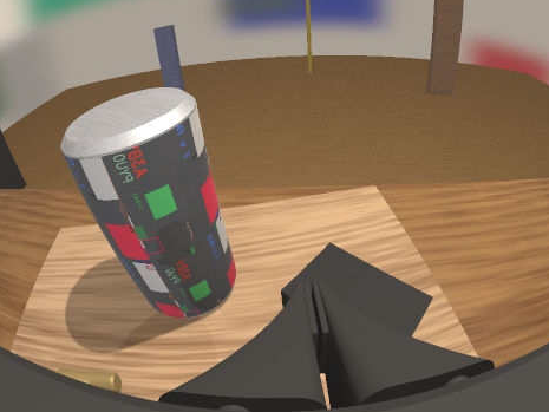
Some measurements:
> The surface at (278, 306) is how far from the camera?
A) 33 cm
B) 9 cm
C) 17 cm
C
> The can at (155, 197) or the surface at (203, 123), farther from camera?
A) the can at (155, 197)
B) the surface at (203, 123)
B
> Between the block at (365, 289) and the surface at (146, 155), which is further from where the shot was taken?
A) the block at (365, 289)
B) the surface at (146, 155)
A
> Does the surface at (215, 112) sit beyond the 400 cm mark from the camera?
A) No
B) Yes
A
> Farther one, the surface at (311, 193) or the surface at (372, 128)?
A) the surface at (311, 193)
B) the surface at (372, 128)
B
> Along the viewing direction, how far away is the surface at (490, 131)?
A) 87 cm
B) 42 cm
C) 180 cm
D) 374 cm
C
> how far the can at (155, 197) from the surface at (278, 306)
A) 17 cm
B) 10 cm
B
